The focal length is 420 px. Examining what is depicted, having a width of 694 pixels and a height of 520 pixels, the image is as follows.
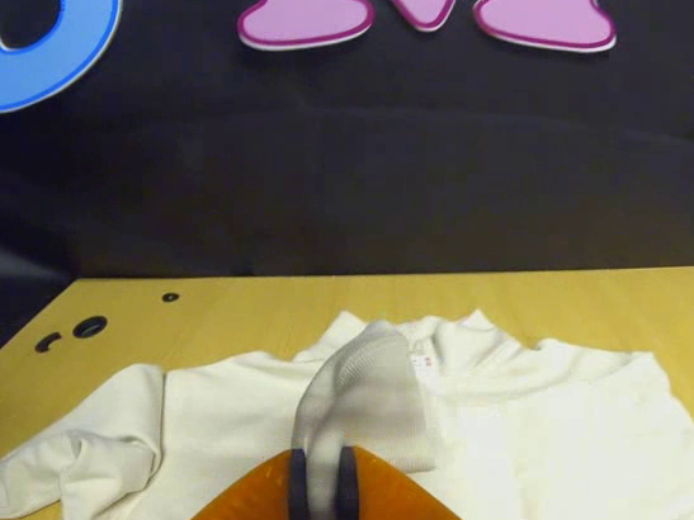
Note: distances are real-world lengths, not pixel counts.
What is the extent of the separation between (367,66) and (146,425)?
41.8 centimetres

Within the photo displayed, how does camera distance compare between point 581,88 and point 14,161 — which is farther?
point 14,161

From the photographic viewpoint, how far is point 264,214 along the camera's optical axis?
0.480m

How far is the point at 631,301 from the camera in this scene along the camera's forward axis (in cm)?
44.3

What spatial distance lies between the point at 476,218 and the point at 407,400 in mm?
366

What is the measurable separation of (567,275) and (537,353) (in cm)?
20.9

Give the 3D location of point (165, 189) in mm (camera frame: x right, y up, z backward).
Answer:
(-221, 101, -457)

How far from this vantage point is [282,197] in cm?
46.1

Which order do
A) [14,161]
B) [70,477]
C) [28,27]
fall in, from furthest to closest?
[14,161] > [28,27] > [70,477]

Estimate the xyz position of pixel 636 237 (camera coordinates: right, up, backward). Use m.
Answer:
(0.430, 0.042, -0.487)

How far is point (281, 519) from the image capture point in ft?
0.276

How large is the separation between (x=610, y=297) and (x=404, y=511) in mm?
500

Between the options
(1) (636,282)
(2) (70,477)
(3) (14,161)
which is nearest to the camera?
(2) (70,477)

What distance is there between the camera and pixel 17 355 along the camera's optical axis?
1.374ft

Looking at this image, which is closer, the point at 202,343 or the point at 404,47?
the point at 404,47

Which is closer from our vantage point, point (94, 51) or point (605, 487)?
point (605, 487)

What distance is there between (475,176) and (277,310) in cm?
29.7

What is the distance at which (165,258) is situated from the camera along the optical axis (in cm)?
53.8

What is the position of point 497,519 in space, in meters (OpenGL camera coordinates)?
(0.111, -0.199, -0.211)

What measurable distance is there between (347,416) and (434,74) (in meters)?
0.349

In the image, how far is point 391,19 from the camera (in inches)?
12.12

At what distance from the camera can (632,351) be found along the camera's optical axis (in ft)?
1.129

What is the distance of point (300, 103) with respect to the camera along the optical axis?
1.229 ft
